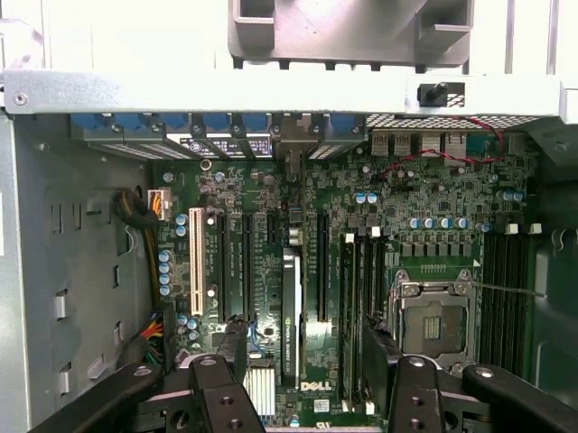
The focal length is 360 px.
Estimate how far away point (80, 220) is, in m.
0.193
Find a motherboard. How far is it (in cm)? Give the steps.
Location: (368, 234)
Opposite edges: (172, 302), (483, 266)
Apparent size = √((483 − 172)² + (302 − 266)²) = 313 px
Actual size ≈ 26.6 cm
Distance from the camera = focal length × actual size / apparent size = 360 × 26.6 / 313 = 30.6 cm
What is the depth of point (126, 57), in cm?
29.7
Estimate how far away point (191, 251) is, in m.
0.281
